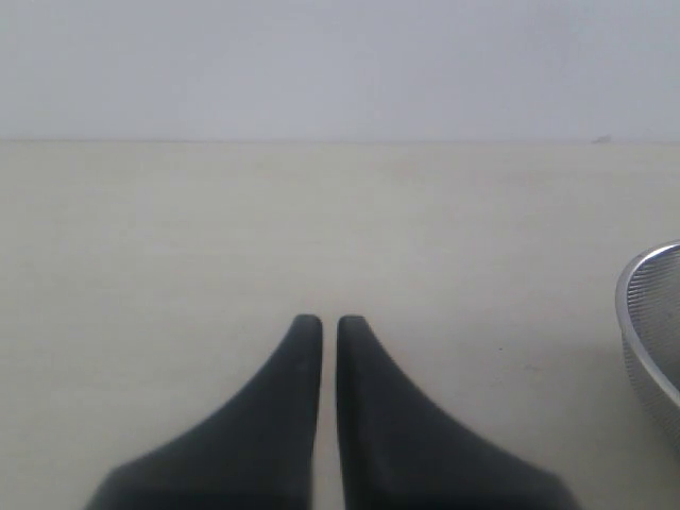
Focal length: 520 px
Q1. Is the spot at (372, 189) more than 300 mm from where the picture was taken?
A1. yes

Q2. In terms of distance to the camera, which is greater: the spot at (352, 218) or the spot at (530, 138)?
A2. the spot at (530, 138)

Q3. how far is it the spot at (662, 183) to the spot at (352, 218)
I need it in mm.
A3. 330 mm

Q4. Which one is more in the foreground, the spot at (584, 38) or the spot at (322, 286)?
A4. the spot at (322, 286)

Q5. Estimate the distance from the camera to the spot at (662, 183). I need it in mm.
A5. 553 mm

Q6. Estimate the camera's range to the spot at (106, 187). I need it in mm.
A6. 584 mm

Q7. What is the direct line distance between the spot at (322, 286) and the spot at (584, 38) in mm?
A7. 451 mm

